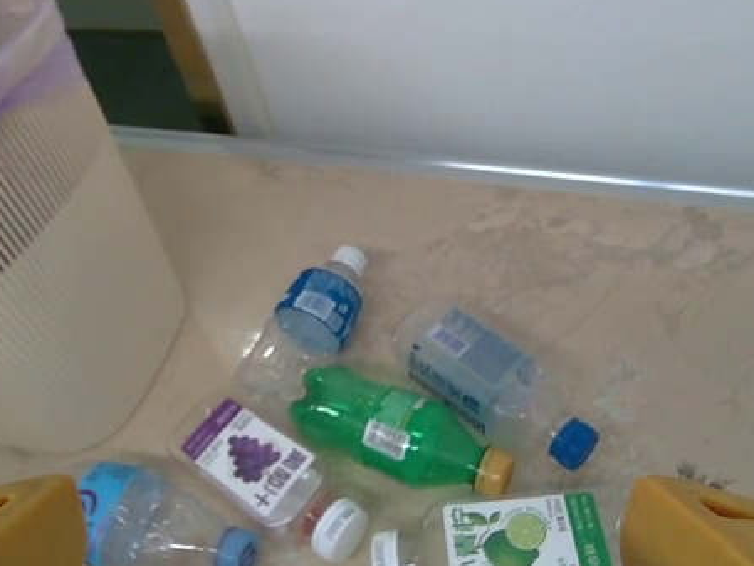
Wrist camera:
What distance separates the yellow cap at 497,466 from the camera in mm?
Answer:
Roughly 424 mm.
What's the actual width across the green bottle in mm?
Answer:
Roughly 56 mm.
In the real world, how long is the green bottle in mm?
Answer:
Roughly 152 mm.
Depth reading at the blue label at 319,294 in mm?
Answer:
Roughly 534 mm.
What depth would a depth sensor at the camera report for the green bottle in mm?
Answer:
Roughly 437 mm.
